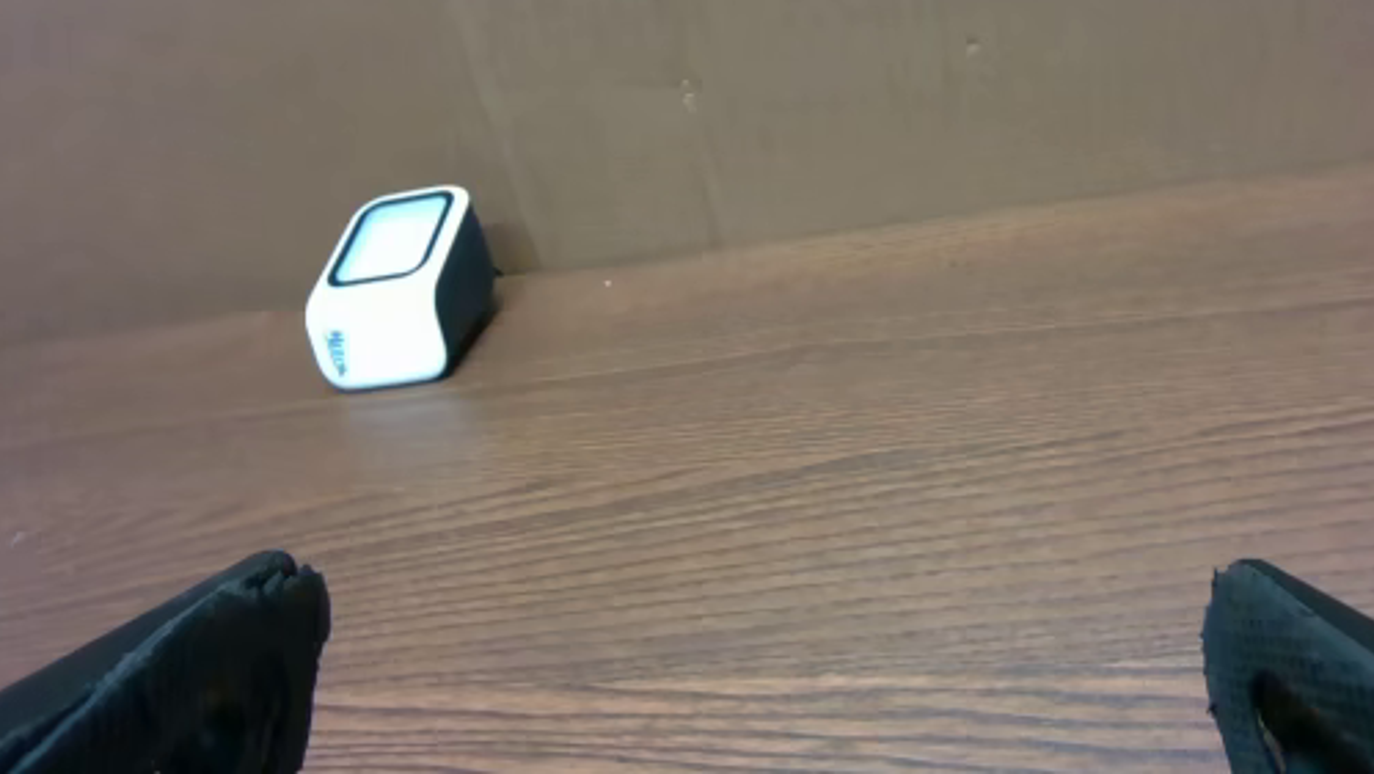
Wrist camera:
Width-wise, the white barcode scanner comes in at 12cm.
The camera is separated from the white barcode scanner by 54cm.
